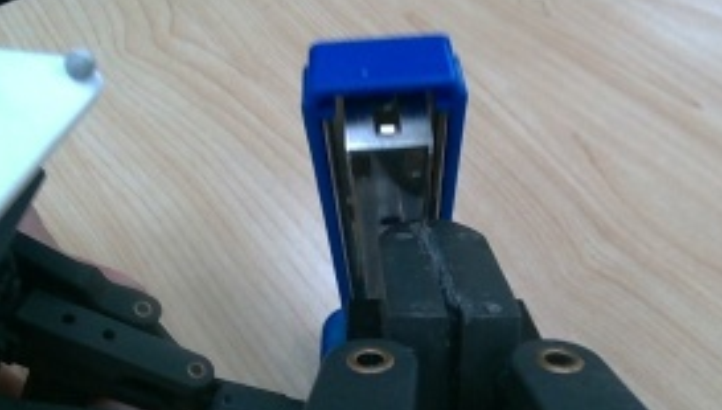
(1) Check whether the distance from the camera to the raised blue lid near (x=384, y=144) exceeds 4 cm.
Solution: yes
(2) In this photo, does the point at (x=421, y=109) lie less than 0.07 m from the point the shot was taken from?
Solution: no
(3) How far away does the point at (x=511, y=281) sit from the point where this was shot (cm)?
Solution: 21.4 cm
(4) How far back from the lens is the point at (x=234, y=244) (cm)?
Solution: 23.3 cm
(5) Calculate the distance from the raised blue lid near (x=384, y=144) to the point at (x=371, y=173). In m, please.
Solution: 0.006 m
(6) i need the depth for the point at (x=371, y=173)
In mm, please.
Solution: 100 mm
